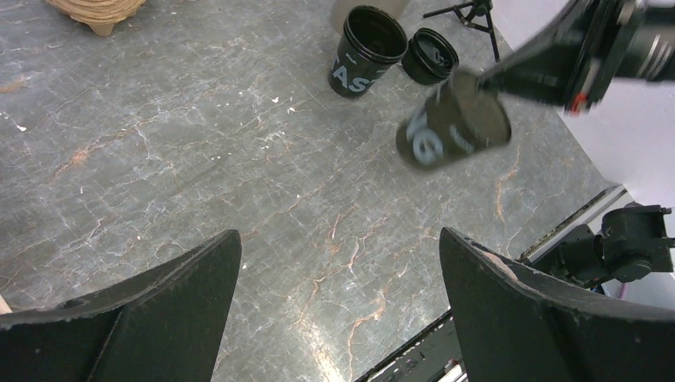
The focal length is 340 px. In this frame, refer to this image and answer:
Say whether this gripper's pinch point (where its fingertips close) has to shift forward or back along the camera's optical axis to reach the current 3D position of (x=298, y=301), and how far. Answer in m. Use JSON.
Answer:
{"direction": "forward", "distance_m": 0.225}

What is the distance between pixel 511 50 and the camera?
77.3 cm

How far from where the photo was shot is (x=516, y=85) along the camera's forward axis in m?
0.323

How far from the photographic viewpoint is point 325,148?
46.6 cm

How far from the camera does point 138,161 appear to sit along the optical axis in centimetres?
36.7

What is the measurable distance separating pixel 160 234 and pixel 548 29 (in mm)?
410

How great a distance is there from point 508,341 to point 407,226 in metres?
0.385

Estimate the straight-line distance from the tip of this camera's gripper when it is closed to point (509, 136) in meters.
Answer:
0.246

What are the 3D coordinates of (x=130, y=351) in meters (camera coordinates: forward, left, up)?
(0.071, 0.044, -0.033)

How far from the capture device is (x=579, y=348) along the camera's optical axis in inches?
2.39

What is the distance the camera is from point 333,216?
0.431m

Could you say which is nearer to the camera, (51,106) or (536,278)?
(536,278)

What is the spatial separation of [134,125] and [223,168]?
0.348 feet

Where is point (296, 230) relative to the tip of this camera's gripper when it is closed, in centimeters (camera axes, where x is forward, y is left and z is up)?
(25.6, 5.3, -2.6)

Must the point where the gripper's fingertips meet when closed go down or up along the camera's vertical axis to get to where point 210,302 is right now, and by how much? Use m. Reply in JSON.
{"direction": "down", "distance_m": 0.018}

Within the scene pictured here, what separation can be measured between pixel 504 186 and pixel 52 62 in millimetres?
638

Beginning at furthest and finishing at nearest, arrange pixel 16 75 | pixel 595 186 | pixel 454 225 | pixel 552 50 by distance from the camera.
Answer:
pixel 595 186 → pixel 454 225 → pixel 16 75 → pixel 552 50

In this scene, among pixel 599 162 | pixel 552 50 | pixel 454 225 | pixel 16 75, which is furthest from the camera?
pixel 599 162

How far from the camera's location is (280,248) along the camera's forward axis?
1.277 feet

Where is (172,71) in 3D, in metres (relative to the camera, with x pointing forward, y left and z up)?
(0.423, 0.211, 0.150)

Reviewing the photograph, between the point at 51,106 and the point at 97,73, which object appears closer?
the point at 51,106

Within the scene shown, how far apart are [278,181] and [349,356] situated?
0.215 m

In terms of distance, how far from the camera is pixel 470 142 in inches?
11.78

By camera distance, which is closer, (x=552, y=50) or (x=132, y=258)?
(x=552, y=50)

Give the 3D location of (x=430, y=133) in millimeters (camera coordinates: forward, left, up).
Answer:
(317, -80, 54)

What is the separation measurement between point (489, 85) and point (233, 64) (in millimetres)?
326

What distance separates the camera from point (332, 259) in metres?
0.408
